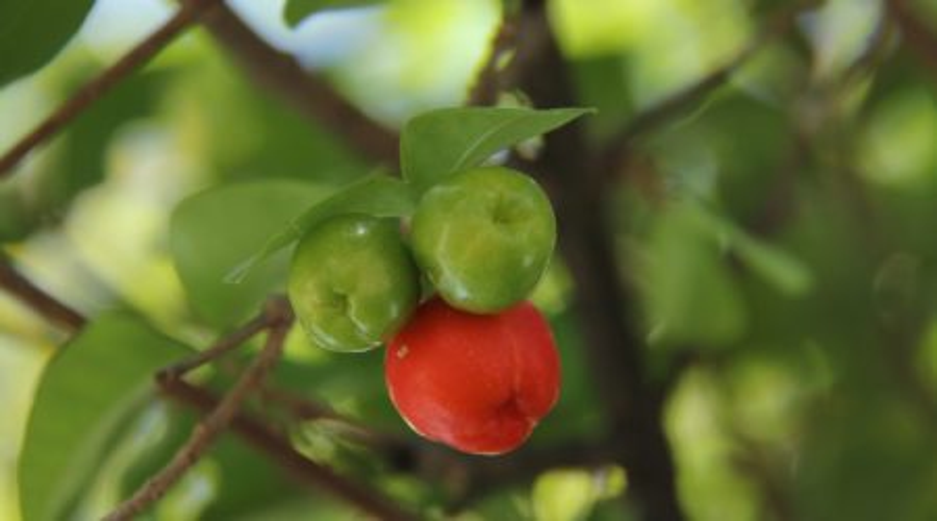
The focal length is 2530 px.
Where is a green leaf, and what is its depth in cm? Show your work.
Pixel: (469, 138)
Edges: (400, 157), (590, 109)
Span in pixels = sqrt((590 - 400)^2 + (157 - 109)^2) = 196 px
Physical span: about 2.3 cm
Depth = focal length * physical span / span in pixels = 2530 * 2.3 / 196 = 29.7 cm
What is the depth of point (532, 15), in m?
0.415
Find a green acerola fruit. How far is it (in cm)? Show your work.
Pixel: (484, 238)
Edges: (446, 301), (521, 174)
Span in pixels = sqrt((521 - 446)^2 + (301 - 174)^2) = 147 px
Physical span: about 1.7 cm
Depth = focal length * physical span / span in pixels = 2530 * 1.7 / 147 = 29.3 cm
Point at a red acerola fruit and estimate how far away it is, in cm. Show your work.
Pixel: (473, 376)
Edges: (386, 371), (559, 380)
Span in pixels = sqrt((559 - 386)^2 + (380 - 371)^2) = 173 px
Physical span: about 2.1 cm
Depth = focal length * physical span / span in pixels = 2530 * 2.1 / 173 = 30.7 cm
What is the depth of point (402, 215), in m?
0.306
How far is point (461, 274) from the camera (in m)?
0.299
